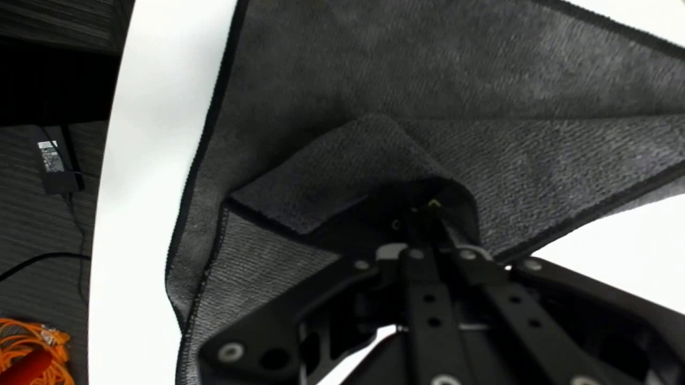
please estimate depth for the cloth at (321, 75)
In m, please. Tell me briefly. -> The range from the camera to the cloth at (321, 75) is 0.201 m.
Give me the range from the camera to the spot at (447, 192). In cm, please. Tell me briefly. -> From where the picture was taken, the spot at (447, 192) is about 18.3 cm away.
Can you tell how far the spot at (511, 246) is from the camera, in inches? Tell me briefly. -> From the viewpoint of this photo, the spot at (511, 246) is 7.8 in away.
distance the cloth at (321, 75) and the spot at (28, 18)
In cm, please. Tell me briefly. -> The cloth at (321, 75) and the spot at (28, 18) are 112.9 cm apart.
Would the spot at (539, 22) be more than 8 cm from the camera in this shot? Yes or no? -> yes
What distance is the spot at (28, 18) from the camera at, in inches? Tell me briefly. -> The distance between the lens and the spot at (28, 18) is 37.6 in.
